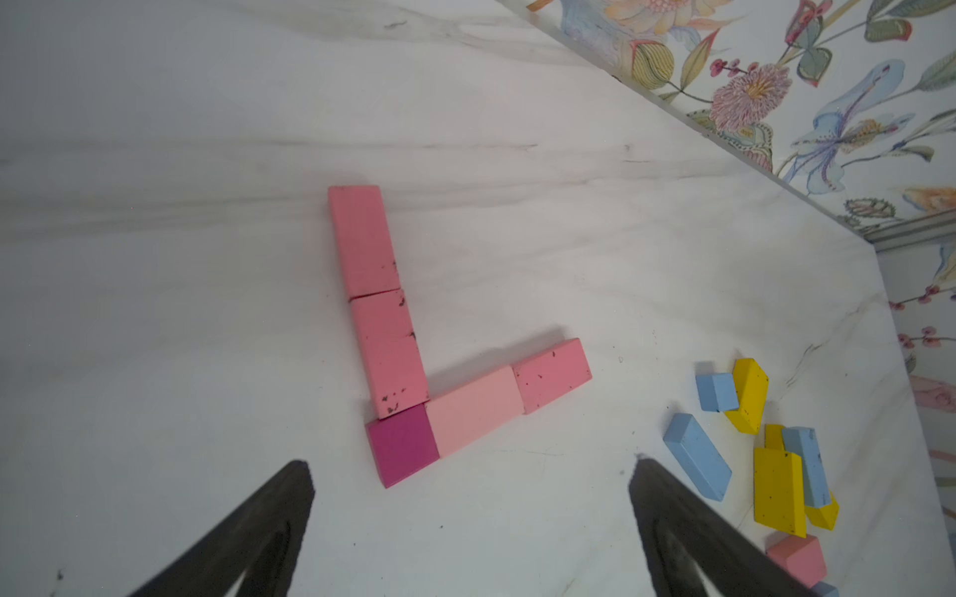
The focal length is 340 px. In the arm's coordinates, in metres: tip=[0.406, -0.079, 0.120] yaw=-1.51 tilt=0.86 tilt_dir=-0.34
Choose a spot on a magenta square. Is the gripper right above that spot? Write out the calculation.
Magenta square: pixel (404, 444)
Where the gripper would land: (404, 446)
Offset right in the image ≈ 0.000 m
Offset up in the image ≈ 0.001 m
Image right, in the arm's axes = (cos(yaw), sin(yaw)) = (cos(-1.51), sin(-1.51)) = (0.061, -0.998)
Image up, in the arm's axes = (-sin(yaw), cos(yaw)) = (0.998, 0.061)
Move = offset right × image right + offset up × image up = 0.000 × (0.061, -0.998) + 0.001 × (0.998, 0.061) = (0.001, 0.000) m
Target = tip + move = (0.406, -0.079) + (0.001, 0.000) = (0.407, -0.079) m
Length of the move = √(0.001² + 0.000²) = 0.001 m
Lined up (within 0.02 m)? 0.001 < 0.02, so yes
